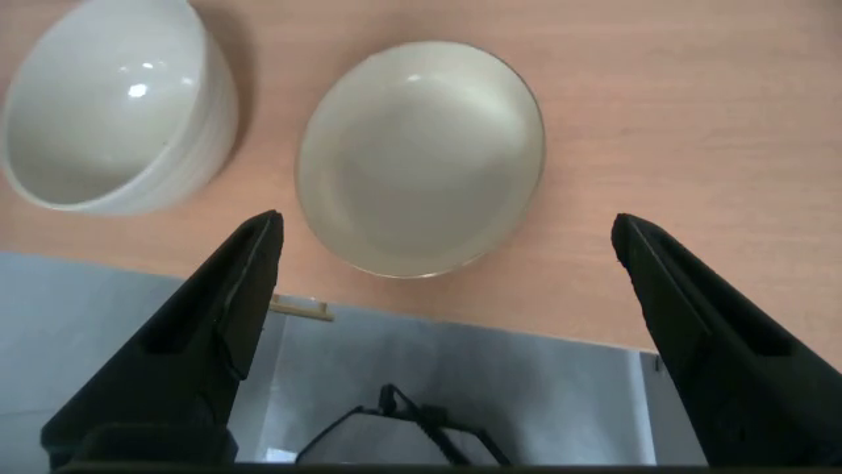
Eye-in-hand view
Query: Do you know how wide the bowl at (419,165) is, in centimetres?
Result: ~14.8 cm
Query: Quick one: depth of the bowl at (419,165), in centimetres?
Result: ~27.3 cm
